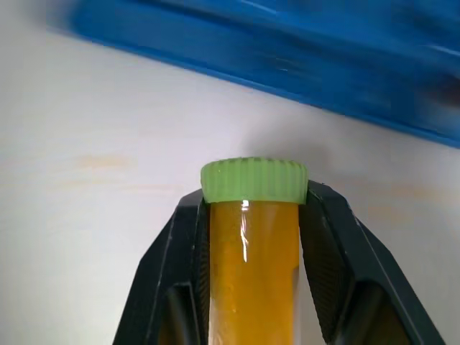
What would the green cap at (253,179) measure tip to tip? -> 32mm
